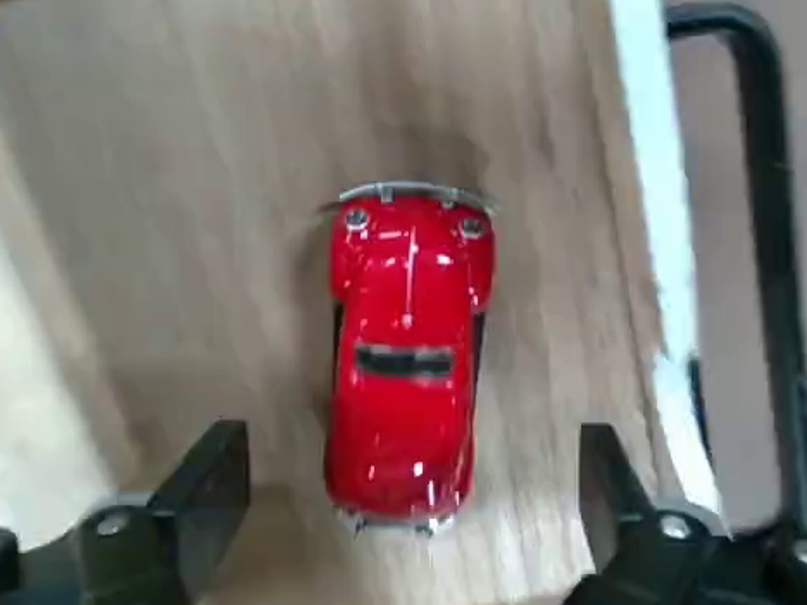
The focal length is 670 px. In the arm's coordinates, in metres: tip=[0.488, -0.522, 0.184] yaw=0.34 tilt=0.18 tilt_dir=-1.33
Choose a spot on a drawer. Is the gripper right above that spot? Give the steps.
Drawer: pixel (225, 197)
Where the gripper would land: (419, 427)
Offset right in the picture ≈ -0.059 m
Offset up in the picture ≈ 0.044 m
Picture right, in the arm's axes = (cos(yaw), sin(yaw)) = (cos(0.34), sin(0.34)) = (0.943, 0.333)
Picture up, in the arm's axes = (-sin(yaw), cos(yaw)) = (-0.333, 0.943)
Move = offset right * picture right + offset up * picture up = -0.059 * (0.943, 0.333) + 0.044 * (-0.333, 0.943) = (-0.070, 0.022) m
New position = tip + move = (0.488, -0.522) + (-0.070, 0.022) = (0.418, -0.500) m
Length of the move = sqrt((-0.070)^2 + 0.022^2) = 0.073 m
Lined up (within 0.02 m)? 0.073 >= 0.02, so no
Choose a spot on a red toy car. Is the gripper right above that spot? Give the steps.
Red toy car: pixel (407, 371)
Where the gripper would land: (419, 427)
Offset right in the picture ≈ -0.003 m
Offset up in the picture ≈ 0.013 m
Picture right, in the arm's axes = (cos(yaw), sin(yaw)) = (cos(0.34), sin(0.34)) = (0.943, 0.333)
Picture up, in the arm's axes = (-sin(yaw), cos(yaw)) = (-0.333, 0.943)
Move = offset right * picture right + offset up * picture up = -0.003 * (0.943, 0.333) + 0.013 * (-0.333, 0.943) = (-0.007, 0.011) m
New position = tip + move = (0.488, -0.522) + (-0.007, 0.011) = (0.481, -0.511) m
Length of the move = sqrt((-0.007)^2 + 0.011^2) = 0.013 m
Lined up (within 0.02 m)? 0.013 < 0.02, so yes
